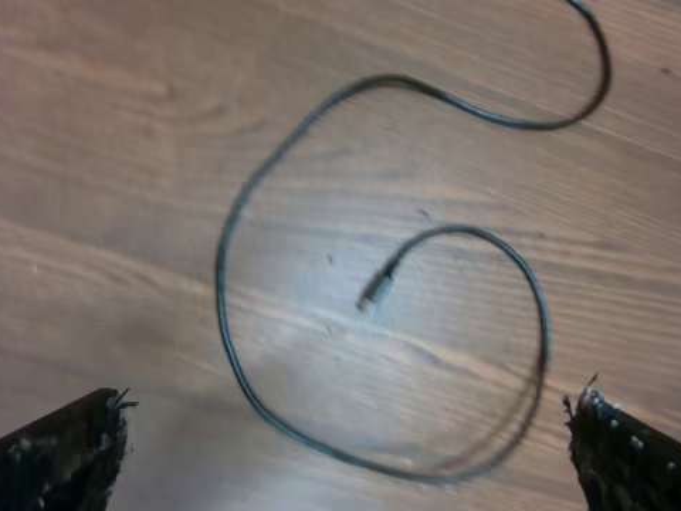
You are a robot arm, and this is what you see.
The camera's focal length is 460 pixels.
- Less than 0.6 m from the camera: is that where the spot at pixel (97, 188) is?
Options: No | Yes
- Yes
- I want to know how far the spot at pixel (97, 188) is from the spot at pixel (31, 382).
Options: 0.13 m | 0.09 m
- 0.13 m
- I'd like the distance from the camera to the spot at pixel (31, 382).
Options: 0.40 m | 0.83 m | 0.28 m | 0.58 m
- 0.28 m
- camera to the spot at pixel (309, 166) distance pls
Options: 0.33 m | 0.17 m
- 0.33 m
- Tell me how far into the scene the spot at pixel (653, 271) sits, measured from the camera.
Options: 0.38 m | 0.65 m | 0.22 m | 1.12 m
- 0.38 m
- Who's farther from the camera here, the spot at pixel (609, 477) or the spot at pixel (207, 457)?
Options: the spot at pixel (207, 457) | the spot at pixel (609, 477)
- the spot at pixel (207, 457)
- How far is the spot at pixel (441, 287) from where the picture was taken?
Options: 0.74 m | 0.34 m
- 0.34 m
